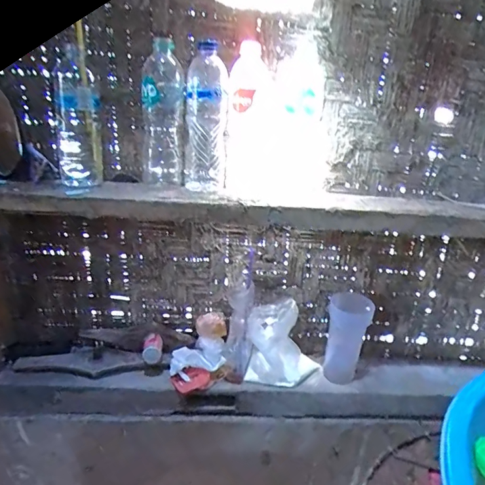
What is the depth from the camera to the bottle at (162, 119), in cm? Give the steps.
Opposite edges: (162, 36), (162, 184)
Real span parallel to the image plane ≈ 23.7 cm
Apparent span = 184 - 36 = 148 px
Focal length ≈ 410 px
Distance from the camera = focal length * real span / apparent span = 410 * 23.7 / 148 = 65.7 cm
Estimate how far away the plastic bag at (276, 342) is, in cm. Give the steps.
Opposite edges: (285, 298), (285, 387)
Real span parallel to the image plane ≈ 17.3 cm
Apparent span = 387 - 298 = 89 px
Distance from the camera = focal length * real span / apparent span = 410 * 17.3 / 89 = 79.7 cm
